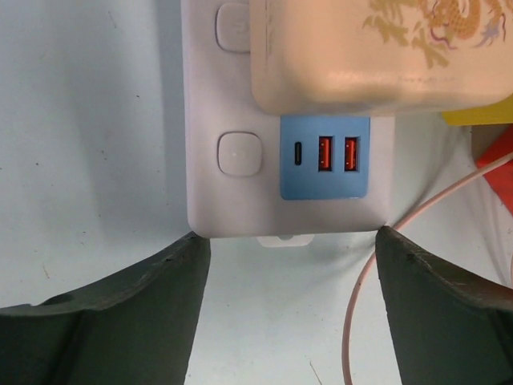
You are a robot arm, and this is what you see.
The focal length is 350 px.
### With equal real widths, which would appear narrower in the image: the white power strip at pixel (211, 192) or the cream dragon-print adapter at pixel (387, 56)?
the white power strip

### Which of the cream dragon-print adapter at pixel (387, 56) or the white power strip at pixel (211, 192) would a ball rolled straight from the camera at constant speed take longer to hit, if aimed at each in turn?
the white power strip

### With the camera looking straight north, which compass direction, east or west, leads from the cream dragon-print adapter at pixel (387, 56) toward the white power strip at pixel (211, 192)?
west

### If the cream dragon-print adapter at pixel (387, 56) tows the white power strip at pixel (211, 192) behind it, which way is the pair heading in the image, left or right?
right

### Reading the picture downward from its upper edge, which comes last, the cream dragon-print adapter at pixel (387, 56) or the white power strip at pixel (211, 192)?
the white power strip

